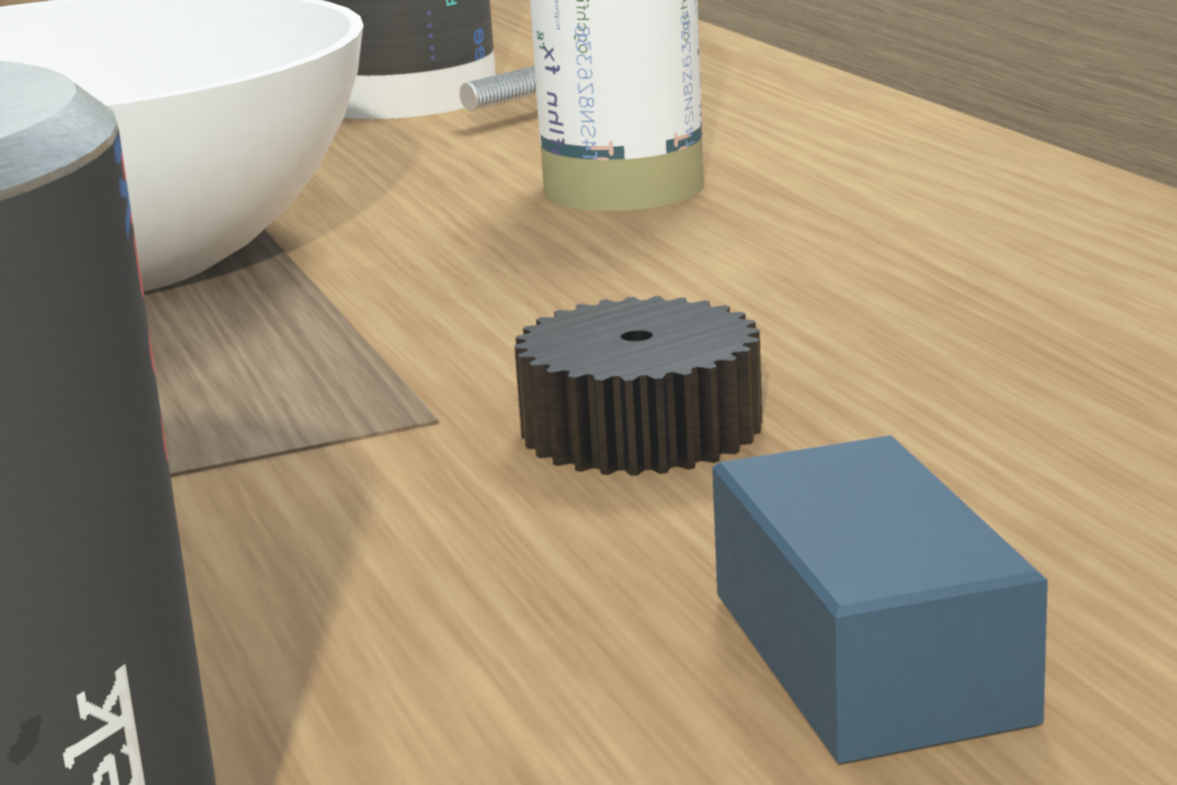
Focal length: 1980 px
Is the spot at pixel (92, 220) farther from the camera than the spot at pixel (761, 252), or is it the other way around? The spot at pixel (761, 252) sits farther back.
Tell me the distance between the camera and the block located at (879, 598). It's about 11.0 inches away.
Compare the depth of the gear located at (639, 384) and the spot at pixel (748, 160). Which is farther? The farther one is the spot at pixel (748, 160).
what depth is the spot at pixel (739, 480) at Around 12.6 inches.
The gear located at (639, 384) to the block located at (879, 598), how far? About 4.5 inches.
